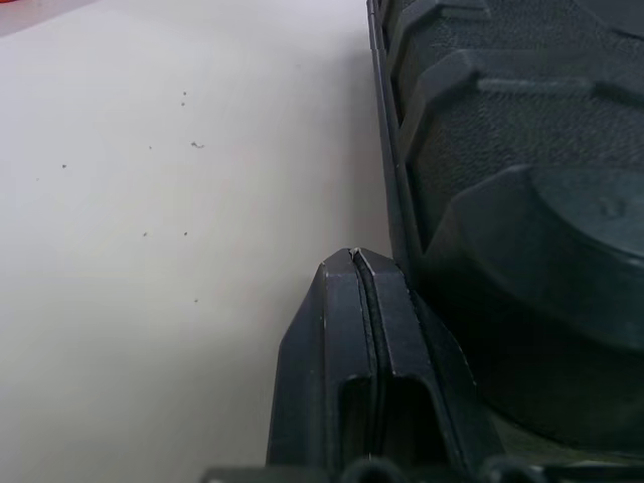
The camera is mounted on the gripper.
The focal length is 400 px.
**How far is point 300,226 from point 556,101 (millimetres)?**
83 mm.

**How far off is point 527,426 from whoever took this picture (millimetres)?**
72 mm.

**What's the distance to point 452,238 from the camera position (millimetres)?**
69 mm.

**What's the camera's distance to point 556,101 (millimetres)?**
81 mm.

**Find out if point 334,311 is farther than 150 mm from the camera
(yes/no)**
No.

**Tell me if point 300,226 is farther away than point 287,350. (yes/no)**
Yes.

**how far point 527,426 from point 334,311
Use millimetres.**
42 mm.

